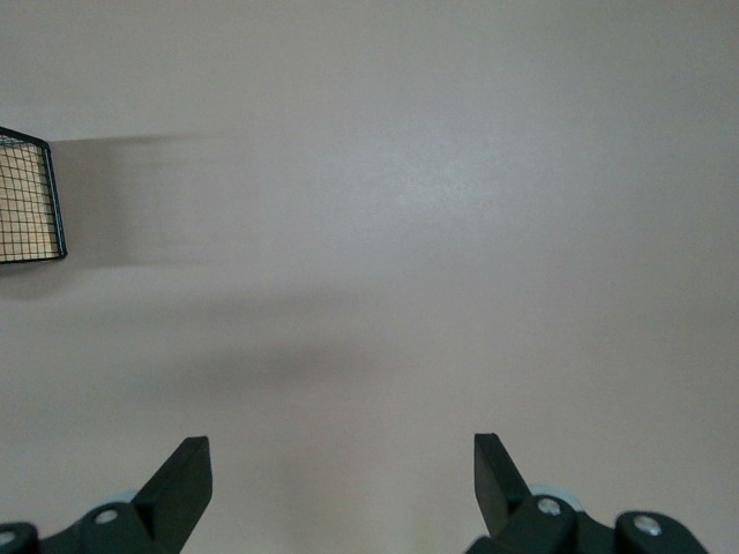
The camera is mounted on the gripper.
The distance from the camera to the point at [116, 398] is 25.2in.
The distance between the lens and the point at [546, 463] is 26.1in.
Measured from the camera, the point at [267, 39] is 23.0in away.
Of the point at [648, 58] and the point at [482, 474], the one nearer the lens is the point at [482, 474].
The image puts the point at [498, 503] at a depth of 4.7in.
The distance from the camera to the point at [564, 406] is 25.7in.
